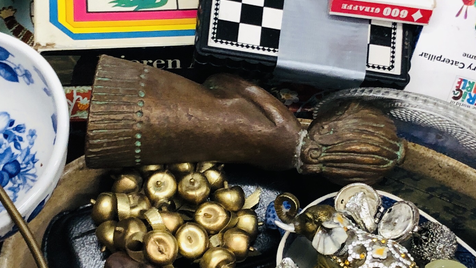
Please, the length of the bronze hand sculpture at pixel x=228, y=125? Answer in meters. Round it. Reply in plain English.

About 0.21 m, I think.

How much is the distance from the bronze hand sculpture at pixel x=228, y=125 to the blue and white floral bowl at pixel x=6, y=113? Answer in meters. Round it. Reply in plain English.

Best guess: 0.16 m.

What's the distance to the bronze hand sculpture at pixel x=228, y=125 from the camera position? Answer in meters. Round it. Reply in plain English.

Its depth is about 0.77 m.

